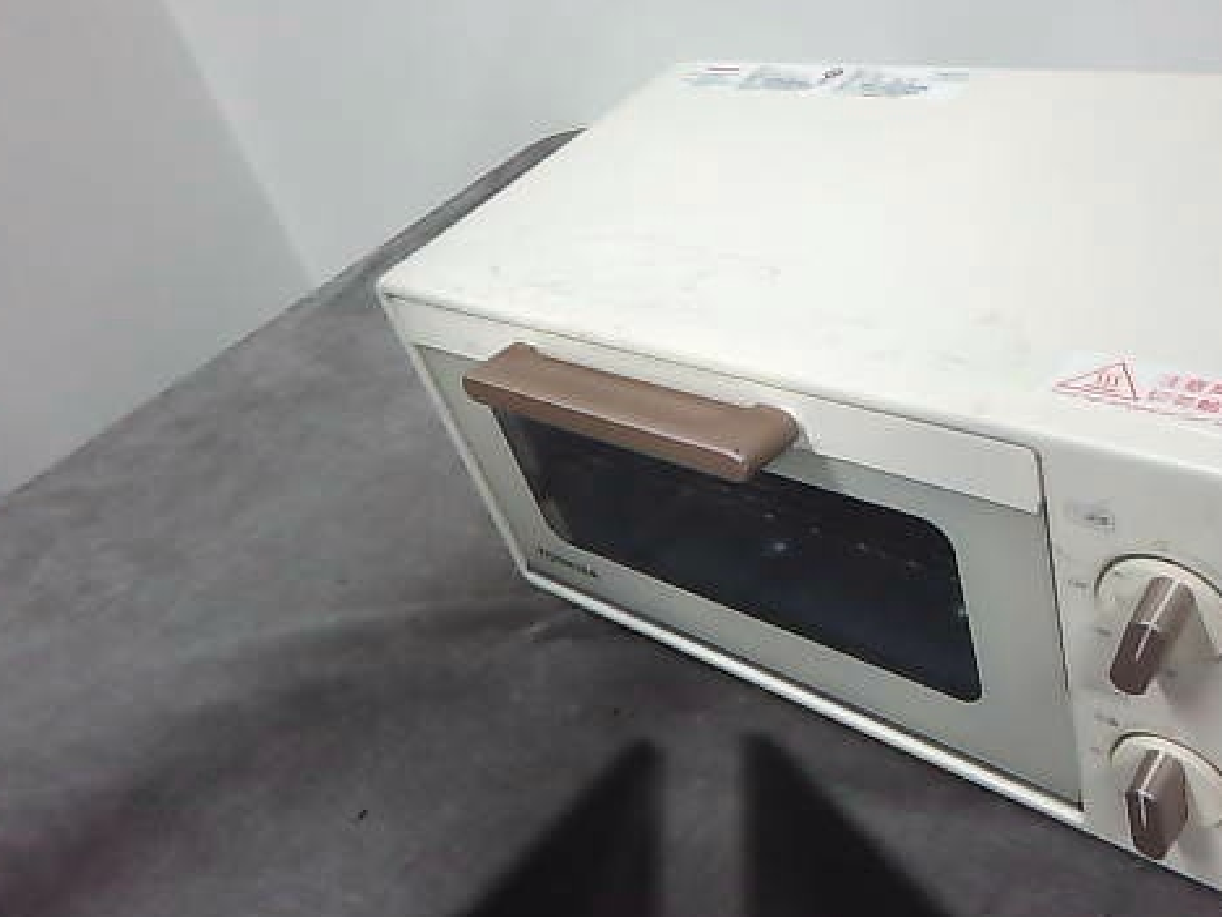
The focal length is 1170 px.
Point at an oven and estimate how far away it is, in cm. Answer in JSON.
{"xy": [962, 317], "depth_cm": 34.7}
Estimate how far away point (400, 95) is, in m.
1.214
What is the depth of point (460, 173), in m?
1.246
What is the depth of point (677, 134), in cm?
50.6
